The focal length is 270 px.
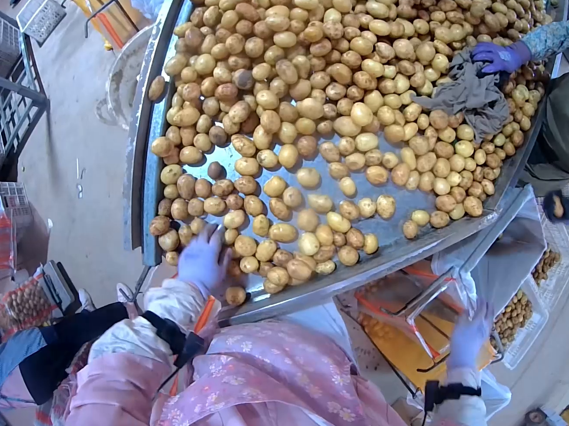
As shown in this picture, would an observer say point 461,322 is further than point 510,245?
No

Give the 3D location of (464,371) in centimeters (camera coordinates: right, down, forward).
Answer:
(33.3, 30.5, 35.3)

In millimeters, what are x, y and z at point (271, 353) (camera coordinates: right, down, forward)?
(-21, 192, 332)

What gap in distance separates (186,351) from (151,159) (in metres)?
0.382

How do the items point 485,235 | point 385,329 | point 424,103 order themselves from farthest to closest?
point 385,329, point 485,235, point 424,103

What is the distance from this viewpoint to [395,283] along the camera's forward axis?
1.306 meters

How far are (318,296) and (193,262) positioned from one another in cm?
24.8

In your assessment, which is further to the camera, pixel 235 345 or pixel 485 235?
pixel 485 235

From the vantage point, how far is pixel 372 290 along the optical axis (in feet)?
3.917

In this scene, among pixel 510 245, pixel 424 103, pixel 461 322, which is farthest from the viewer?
pixel 510 245

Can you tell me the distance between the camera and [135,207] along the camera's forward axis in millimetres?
509

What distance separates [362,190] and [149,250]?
48.5 centimetres

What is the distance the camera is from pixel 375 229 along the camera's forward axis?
0.565 meters

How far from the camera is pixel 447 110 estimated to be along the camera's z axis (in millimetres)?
483

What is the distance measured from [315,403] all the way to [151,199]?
0.489 metres

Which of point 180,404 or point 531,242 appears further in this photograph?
point 531,242

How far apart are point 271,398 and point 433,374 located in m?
0.746

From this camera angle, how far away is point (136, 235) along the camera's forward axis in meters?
0.520

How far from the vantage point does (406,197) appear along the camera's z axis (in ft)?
1.799

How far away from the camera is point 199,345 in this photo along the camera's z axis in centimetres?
40.2

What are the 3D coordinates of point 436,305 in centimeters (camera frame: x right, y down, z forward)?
(79.1, 49.5, 119.0)

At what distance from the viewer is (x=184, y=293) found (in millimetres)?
410

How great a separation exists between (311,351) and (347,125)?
16.36 inches
